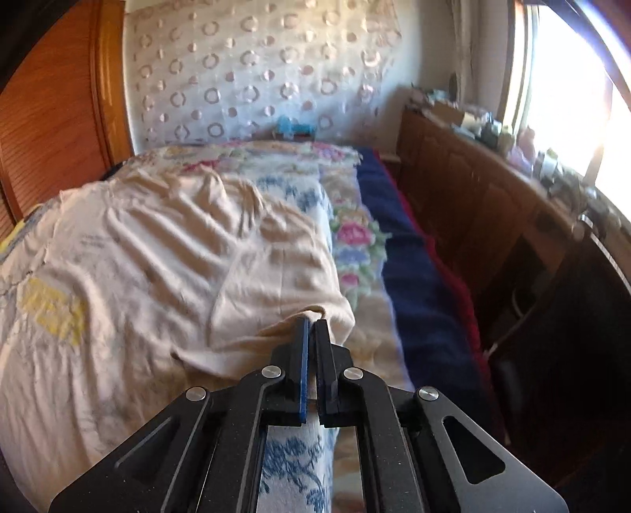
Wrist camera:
The point at (x=451, y=351) lies at roughly 40.7 centimeters from the camera.
Seen from the camera, the point at (x=372, y=206) lies at a depth of 80.5 centimeters.
The estimated depth of the point at (x=399, y=120) from the camera is 173.4 centimeters.
As for the point at (x=248, y=131) and the point at (x=139, y=236), the farther away is the point at (x=248, y=131).
